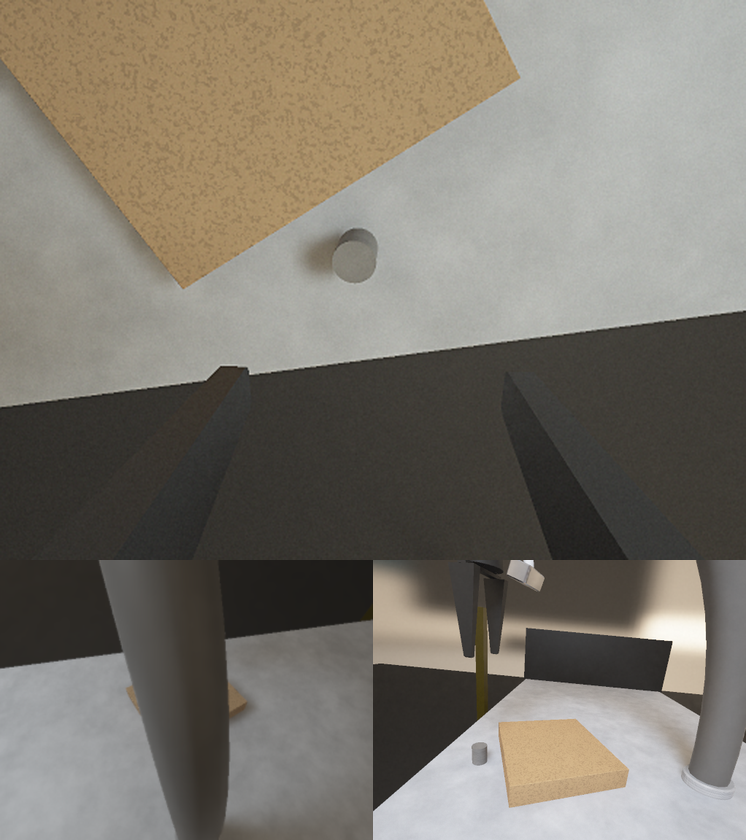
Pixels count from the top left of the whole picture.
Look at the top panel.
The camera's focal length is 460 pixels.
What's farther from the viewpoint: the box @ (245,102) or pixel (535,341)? Pixel (535,341)
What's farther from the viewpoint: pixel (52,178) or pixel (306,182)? Pixel (52,178)
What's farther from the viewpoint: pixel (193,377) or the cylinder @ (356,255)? Pixel (193,377)
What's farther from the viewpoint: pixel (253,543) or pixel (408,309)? Pixel (253,543)
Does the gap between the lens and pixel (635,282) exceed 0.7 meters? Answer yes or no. No
